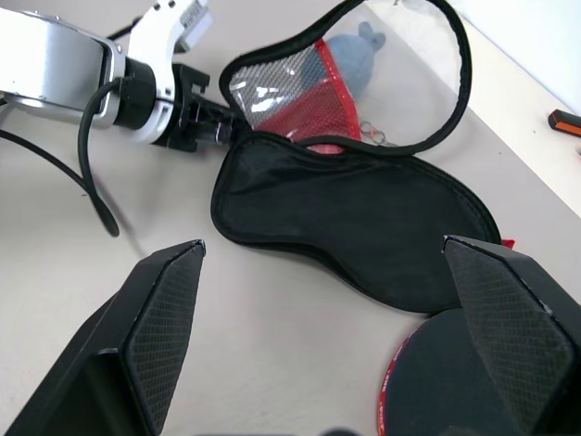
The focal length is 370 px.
Ranking the point at [22, 293] and the red panel seen at [327, 116] by distance from the camera, which comes out farther?

the red panel seen at [327, 116]

I'd like the distance from the camera to the point at [278, 84]. Give it in mm.

347 mm

Distance of the point at [315, 70] from the lens (mm)?

344 mm

Where along the depth axis is the point at [243, 358], counting from the camera (mm)?

247 mm

depth of the point at [404, 363]
Give it in mm.

266 mm

How far from the camera would you say the point at [347, 102] is (mm)?

349 mm

the depth at the point at [302, 143] (mm)?

339 mm

Determine the distance from the red panel seen at [327, 116] to the point at [404, 363]. Give it in mm.

223 mm

